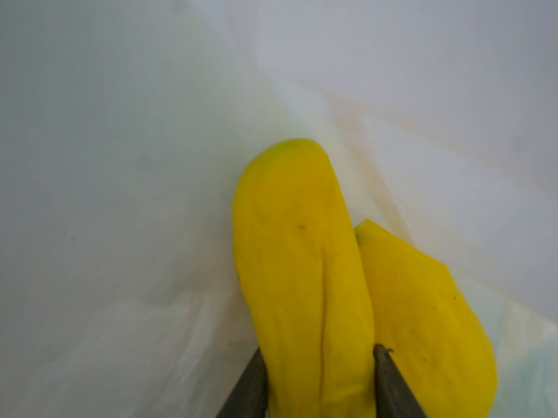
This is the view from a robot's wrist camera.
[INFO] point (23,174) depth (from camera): 3in
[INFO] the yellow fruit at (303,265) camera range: 3in
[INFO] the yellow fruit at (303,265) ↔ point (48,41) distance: 4in
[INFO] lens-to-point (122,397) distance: 3in
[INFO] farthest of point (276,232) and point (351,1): Point (351,1)
